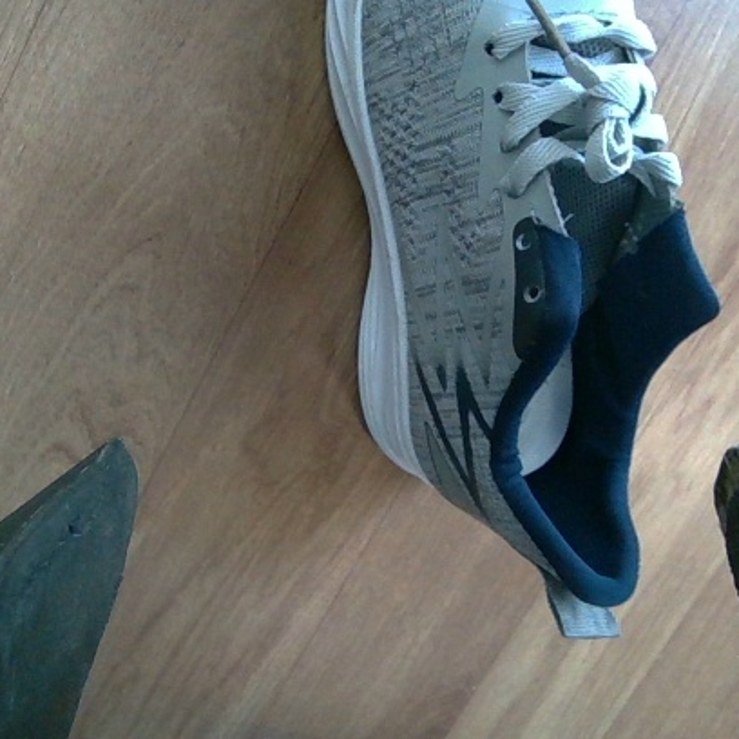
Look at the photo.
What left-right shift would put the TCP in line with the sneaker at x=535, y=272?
Just about 39 mm right.
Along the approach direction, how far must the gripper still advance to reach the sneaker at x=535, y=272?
94 mm more.
